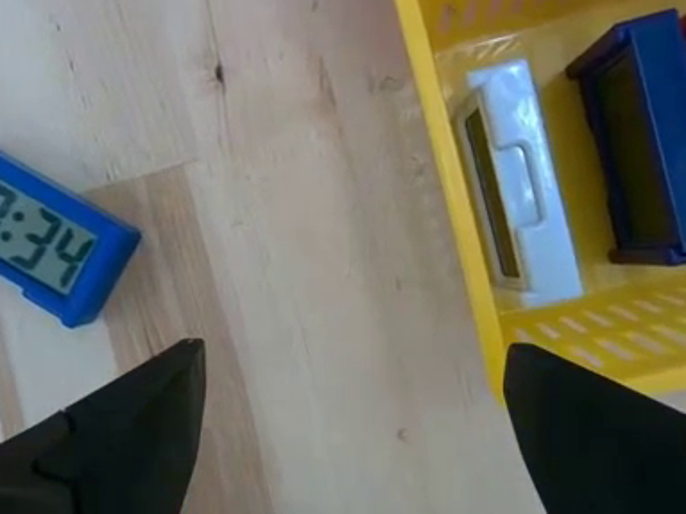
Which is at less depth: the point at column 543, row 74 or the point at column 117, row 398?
The point at column 117, row 398
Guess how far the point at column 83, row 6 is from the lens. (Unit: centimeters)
Around 18.6 centimeters
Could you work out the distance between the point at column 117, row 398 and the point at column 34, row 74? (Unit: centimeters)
Around 15.2 centimeters
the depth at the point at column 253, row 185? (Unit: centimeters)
Around 18.6 centimeters
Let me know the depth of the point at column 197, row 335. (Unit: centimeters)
Around 18.6 centimeters
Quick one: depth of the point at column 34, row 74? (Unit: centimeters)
Around 18.6 centimeters
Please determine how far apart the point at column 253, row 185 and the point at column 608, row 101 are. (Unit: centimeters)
Around 10.6 centimeters
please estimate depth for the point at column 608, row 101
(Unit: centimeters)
Around 16.8 centimeters
